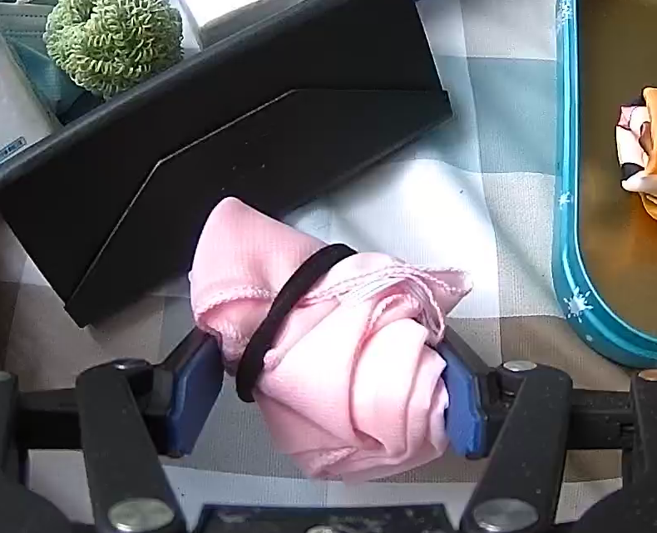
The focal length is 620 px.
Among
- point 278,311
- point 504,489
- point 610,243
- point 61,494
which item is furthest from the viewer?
point 610,243

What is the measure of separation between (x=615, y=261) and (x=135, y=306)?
0.596ft

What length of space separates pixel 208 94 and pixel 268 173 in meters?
0.035

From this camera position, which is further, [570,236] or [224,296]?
[570,236]

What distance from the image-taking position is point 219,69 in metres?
0.193

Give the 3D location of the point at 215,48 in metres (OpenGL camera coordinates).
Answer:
(-0.037, 0.071, -0.194)

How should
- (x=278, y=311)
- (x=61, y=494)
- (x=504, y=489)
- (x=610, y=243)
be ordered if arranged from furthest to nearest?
(x=610, y=243)
(x=61, y=494)
(x=278, y=311)
(x=504, y=489)

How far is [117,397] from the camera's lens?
0.283 feet

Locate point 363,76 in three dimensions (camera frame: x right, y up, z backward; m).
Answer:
(0.013, 0.067, -0.213)

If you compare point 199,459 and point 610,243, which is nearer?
point 199,459

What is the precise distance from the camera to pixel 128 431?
76mm

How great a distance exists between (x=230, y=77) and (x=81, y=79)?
0.067 metres

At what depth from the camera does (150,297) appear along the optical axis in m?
0.225

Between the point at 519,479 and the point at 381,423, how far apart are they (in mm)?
56

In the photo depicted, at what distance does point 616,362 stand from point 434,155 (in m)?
0.106

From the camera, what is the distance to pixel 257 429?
0.205 meters

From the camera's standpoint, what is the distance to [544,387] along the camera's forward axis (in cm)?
9.0

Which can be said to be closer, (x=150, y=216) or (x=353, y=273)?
(x=353, y=273)

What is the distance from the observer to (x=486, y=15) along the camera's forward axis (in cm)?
27.5

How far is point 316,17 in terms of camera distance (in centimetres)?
19.8

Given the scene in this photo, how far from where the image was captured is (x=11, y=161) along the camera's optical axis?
0.603 feet

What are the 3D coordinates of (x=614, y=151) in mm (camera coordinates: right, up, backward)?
(120, 45, -238)

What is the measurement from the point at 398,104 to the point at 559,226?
7.4 cm
